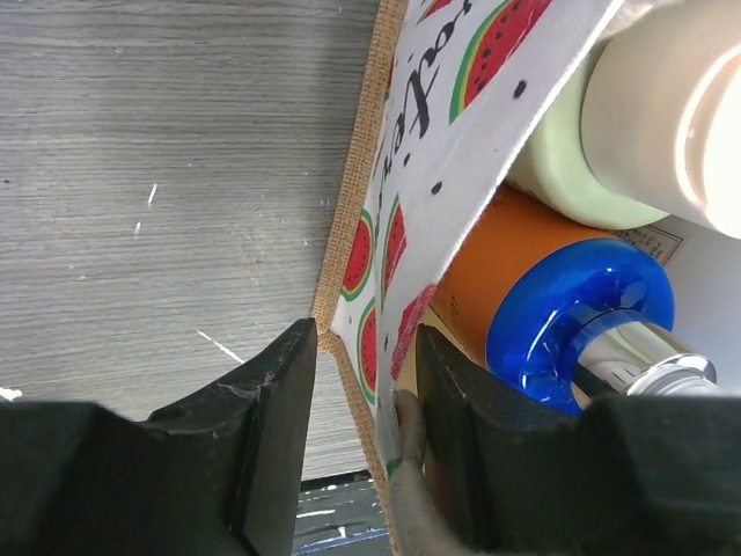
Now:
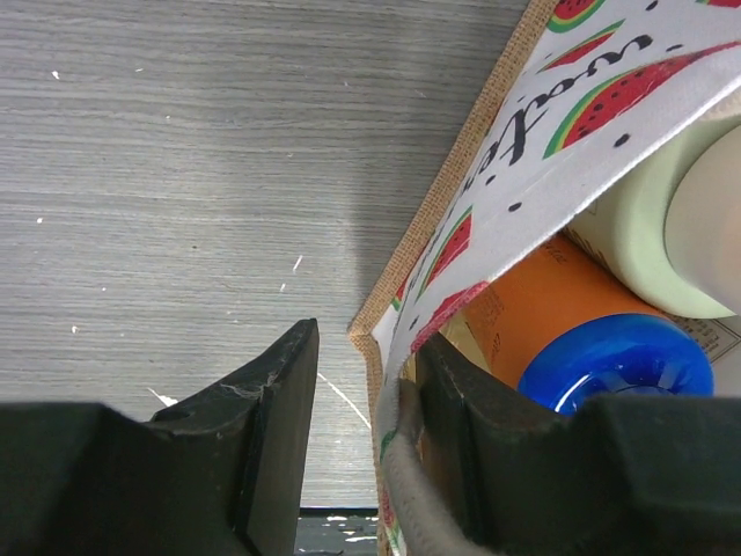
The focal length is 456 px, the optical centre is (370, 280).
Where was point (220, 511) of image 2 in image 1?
on the gripper
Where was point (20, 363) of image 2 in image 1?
out of view
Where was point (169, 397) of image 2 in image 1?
[9, 389]
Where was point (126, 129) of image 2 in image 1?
out of view
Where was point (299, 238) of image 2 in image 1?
[149, 161]
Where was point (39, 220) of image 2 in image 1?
out of view
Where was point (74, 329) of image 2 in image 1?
out of view
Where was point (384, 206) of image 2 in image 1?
[250, 115]
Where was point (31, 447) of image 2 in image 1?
on the gripper
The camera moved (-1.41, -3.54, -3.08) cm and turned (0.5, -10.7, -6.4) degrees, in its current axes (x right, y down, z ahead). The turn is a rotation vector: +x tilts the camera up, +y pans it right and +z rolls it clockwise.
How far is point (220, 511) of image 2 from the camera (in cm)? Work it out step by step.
Match in image 1: it moves with the camera, so can't triangulate
Estimated depth ≈ 6.1 cm
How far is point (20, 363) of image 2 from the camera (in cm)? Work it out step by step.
Match in image 1: out of view, so can't triangulate
Estimated depth ≈ 26.6 cm
